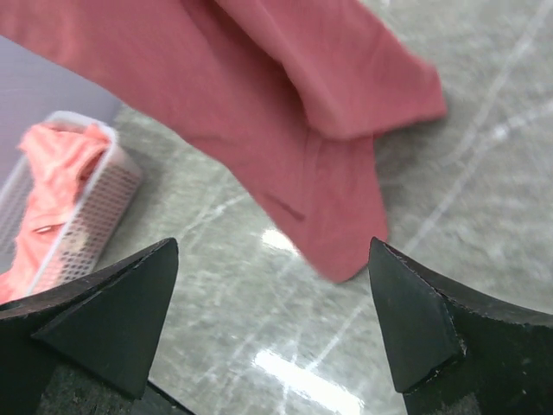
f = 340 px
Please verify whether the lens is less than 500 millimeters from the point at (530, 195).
yes
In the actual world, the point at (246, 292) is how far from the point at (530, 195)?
347 millimeters
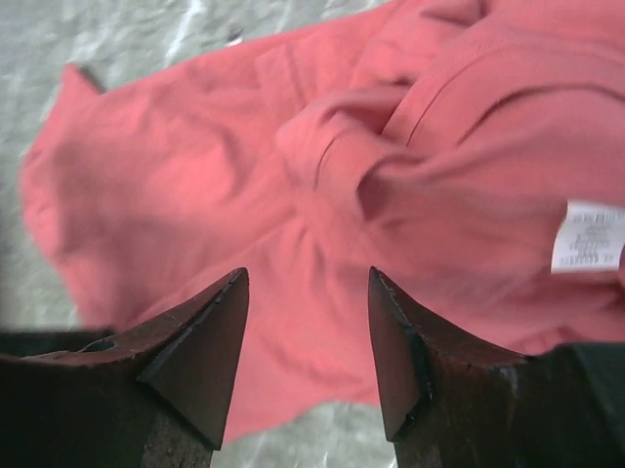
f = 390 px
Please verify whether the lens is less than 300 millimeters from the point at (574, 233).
yes
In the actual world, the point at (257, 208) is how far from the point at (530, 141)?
143 millimeters
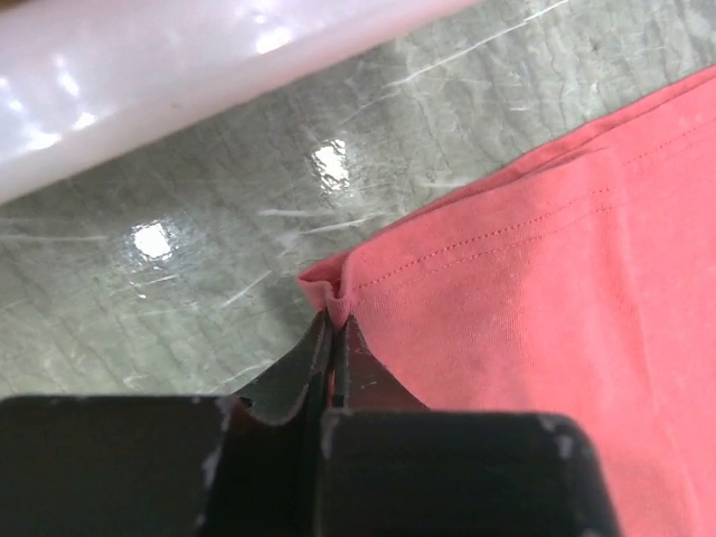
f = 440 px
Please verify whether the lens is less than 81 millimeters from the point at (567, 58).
no
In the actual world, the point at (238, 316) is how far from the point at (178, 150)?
57 millimeters
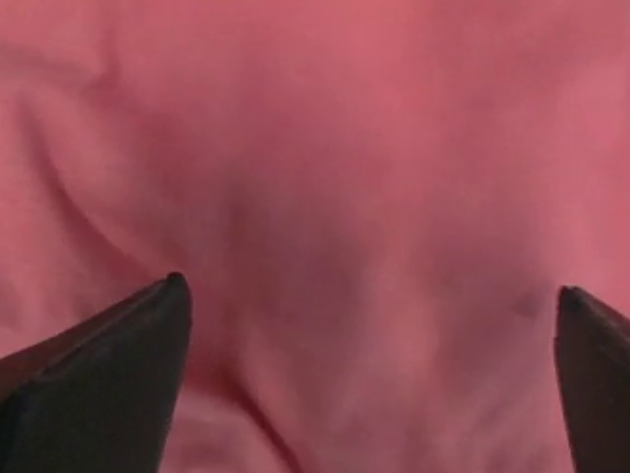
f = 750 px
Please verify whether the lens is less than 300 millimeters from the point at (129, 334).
yes
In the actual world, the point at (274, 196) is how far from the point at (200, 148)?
19 millimeters
